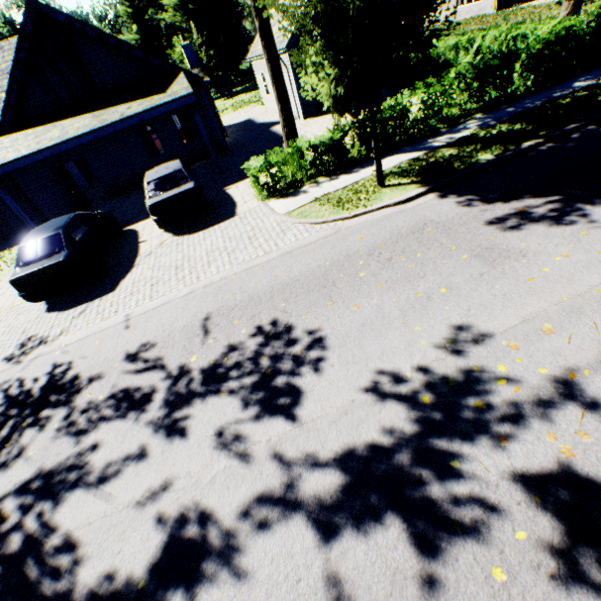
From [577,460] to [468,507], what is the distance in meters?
1.17

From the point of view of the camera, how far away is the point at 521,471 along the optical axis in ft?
10.3

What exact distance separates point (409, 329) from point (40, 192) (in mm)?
20286

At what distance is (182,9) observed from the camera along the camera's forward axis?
39066mm

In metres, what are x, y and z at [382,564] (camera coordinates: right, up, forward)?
(0.76, -2.44, 2.88)

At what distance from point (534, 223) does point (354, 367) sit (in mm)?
4547

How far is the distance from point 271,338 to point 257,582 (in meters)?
3.27

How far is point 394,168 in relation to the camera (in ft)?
31.0

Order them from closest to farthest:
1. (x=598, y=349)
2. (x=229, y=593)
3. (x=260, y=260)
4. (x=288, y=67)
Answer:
1. (x=229, y=593)
2. (x=598, y=349)
3. (x=260, y=260)
4. (x=288, y=67)

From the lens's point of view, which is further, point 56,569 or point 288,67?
point 288,67

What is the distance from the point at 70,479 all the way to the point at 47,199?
58.9 ft

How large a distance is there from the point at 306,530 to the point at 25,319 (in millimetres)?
9688

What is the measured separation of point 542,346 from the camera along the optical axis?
408cm

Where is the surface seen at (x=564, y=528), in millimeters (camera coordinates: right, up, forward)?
(2312, -1994, 2748)

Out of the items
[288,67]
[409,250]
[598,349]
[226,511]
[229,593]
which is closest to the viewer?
[229,593]

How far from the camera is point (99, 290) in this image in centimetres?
887

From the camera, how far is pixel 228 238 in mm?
9125

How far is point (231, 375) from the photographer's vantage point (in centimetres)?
515

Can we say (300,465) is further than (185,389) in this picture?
No

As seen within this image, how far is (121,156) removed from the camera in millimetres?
16919

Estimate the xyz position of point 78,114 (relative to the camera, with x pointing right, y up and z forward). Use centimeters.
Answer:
(-995, 834, 1431)

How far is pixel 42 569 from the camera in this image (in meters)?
3.66
